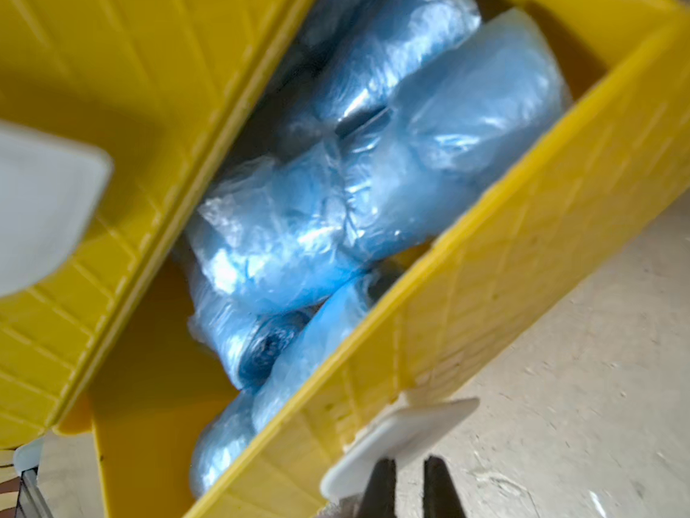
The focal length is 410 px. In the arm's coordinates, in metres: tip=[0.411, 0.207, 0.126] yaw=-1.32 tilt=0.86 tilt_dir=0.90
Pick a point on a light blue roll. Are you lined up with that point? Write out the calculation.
Light blue roll: pixel (263, 232)
Going straight down, the gripper lands at: (553, 409)
Offset right in the picture ~ -0.033 m
Offset up in the picture ~ 0.056 m
Picture right, in the arm's axes = (cos(yaw), sin(yaw)) = (cos(-1.32), sin(-1.32)) = (0.248, -0.969)
Picture up, in the arm's axes = (-sin(yaw), cos(yaw)) = (0.969, 0.248)
Move = offset right * picture right + offset up * picture up = -0.033 * (0.248, -0.969) + 0.056 * (0.969, 0.248) = (0.046, 0.046) m
Target = tip + move = (0.411, 0.207) + (0.046, 0.046) = (0.457, 0.253) m
Length of the move = sqrt(0.046**2 + 0.046**2) = 0.065 m
Lined up (within 0.02 m)? 0.065 >= 0.02, so no
